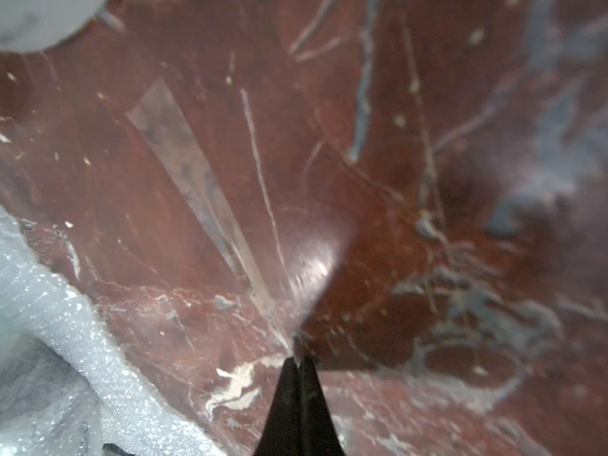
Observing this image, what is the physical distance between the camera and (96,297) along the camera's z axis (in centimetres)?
14.8

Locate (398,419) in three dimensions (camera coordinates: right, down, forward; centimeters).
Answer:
(3.4, 6.4, 9.4)

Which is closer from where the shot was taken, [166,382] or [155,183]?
[155,183]

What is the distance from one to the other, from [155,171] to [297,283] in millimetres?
55

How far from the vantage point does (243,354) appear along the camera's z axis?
11.4 cm

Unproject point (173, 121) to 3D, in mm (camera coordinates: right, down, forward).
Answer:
(-35, -27, 67)

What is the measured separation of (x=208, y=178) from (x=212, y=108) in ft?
0.060

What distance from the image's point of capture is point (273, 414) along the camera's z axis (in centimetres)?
6.9

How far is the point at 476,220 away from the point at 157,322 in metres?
0.145

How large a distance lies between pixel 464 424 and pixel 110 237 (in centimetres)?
14.7

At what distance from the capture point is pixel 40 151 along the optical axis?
0.319 ft

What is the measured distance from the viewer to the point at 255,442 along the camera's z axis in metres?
0.164

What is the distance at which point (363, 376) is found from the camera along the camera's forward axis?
0.294 feet

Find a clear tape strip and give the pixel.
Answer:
(191, 178)

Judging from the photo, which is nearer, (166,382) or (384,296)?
(384,296)

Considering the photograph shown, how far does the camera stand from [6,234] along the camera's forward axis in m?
0.152

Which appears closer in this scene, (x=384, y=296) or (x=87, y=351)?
(x=384, y=296)

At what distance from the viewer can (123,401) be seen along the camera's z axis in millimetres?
241
